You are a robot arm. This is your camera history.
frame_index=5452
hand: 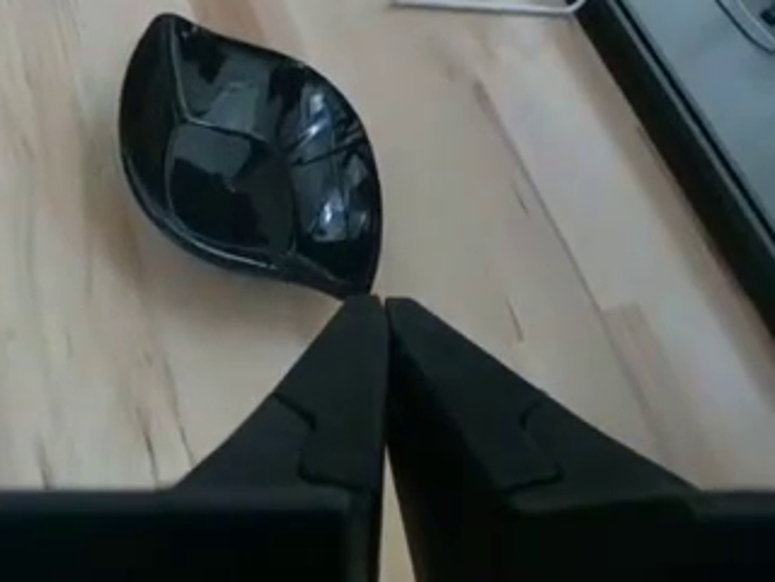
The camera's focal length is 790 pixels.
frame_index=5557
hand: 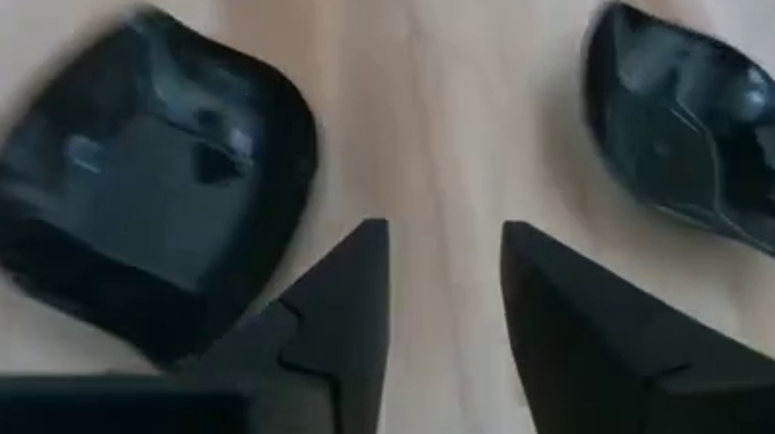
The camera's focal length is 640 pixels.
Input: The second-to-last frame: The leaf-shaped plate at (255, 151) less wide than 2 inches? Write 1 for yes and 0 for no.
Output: 0
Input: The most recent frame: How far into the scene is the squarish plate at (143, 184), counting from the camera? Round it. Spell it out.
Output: seven inches
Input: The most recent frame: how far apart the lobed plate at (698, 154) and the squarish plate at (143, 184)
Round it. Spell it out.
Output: seven inches
